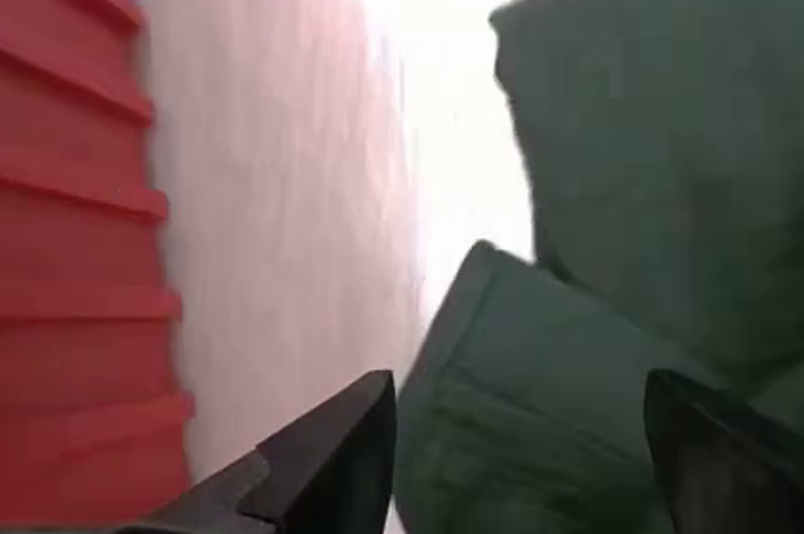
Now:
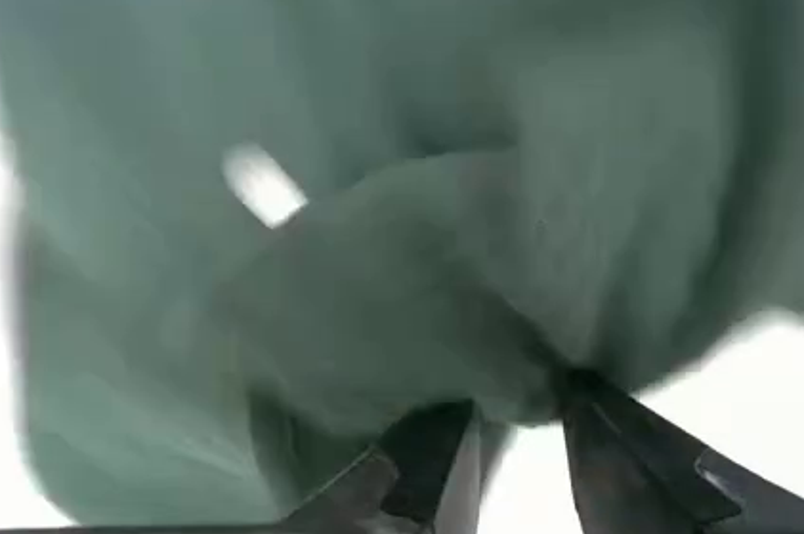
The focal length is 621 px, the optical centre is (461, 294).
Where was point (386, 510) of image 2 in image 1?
on the gripper
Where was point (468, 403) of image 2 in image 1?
on the gripper
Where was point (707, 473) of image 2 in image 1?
on the gripper
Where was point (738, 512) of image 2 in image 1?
on the gripper
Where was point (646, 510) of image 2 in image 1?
on the gripper
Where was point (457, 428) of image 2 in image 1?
on the gripper
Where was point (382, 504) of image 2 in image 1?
on the gripper
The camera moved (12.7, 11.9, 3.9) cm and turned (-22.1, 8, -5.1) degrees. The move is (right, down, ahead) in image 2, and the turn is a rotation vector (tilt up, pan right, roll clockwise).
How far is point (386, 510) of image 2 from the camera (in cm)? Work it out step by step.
Match in image 1: it moves with the camera, so can't triangulate
Estimated depth: about 6.0 cm
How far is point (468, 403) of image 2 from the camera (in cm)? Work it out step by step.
Match in image 1: it moves with the camera, so can't triangulate
Estimated depth: about 9.0 cm
